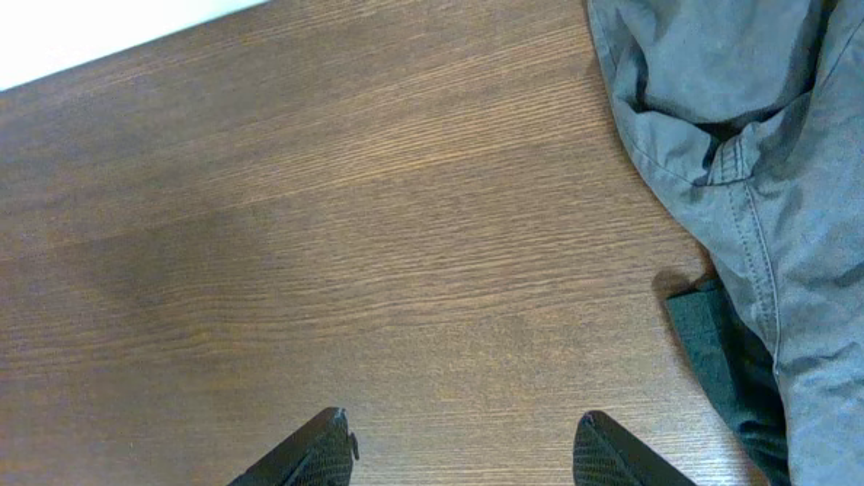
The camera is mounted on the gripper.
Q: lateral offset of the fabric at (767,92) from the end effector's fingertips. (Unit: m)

0.154 m to the right

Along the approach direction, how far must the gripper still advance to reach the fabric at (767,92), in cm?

18.1 cm

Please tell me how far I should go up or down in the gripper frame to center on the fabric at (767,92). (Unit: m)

0.050 m up

